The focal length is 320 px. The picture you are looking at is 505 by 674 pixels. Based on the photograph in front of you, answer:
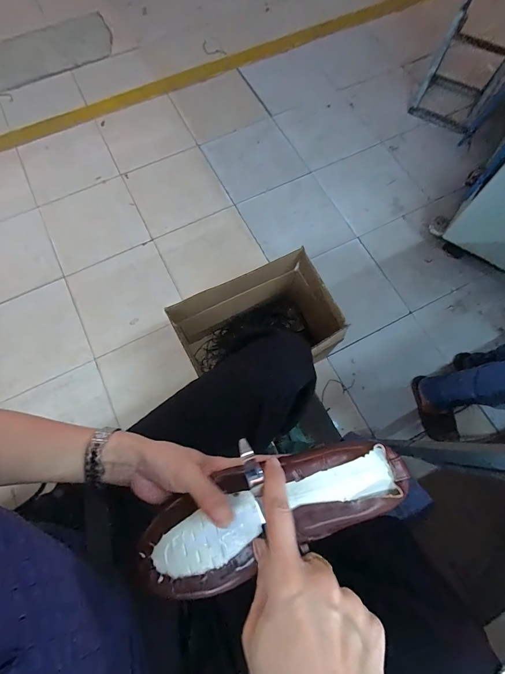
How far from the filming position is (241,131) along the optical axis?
1556 millimetres

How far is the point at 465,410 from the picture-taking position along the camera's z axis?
1166 mm

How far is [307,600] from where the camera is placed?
0.18 metres

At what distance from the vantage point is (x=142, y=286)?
54.32 inches

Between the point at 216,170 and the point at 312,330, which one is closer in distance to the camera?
the point at 312,330

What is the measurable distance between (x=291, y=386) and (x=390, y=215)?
1330 millimetres

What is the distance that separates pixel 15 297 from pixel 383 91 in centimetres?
203.8

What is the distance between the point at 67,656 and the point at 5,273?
65.49 inches

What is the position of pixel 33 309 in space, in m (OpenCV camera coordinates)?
(-0.924, -0.116, 1.359)

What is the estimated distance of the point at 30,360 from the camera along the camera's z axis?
127.3 cm

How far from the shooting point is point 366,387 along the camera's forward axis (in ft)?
4.03

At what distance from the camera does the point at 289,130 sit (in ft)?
5.20

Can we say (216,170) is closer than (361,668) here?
No

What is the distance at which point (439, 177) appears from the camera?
1.66 metres

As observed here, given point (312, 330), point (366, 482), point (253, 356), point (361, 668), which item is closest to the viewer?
point (361, 668)

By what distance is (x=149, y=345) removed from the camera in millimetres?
1272

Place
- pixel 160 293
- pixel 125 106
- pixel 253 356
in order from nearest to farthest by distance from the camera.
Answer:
pixel 253 356, pixel 160 293, pixel 125 106

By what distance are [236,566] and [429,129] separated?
6.523 ft

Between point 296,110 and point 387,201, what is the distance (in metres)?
0.67

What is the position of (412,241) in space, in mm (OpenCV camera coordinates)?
(696, -417, 1402)

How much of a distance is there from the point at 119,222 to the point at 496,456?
154.8 centimetres

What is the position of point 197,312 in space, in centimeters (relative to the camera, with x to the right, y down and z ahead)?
(-17.8, -8.0, 104.9)

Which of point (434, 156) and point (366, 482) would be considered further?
point (434, 156)
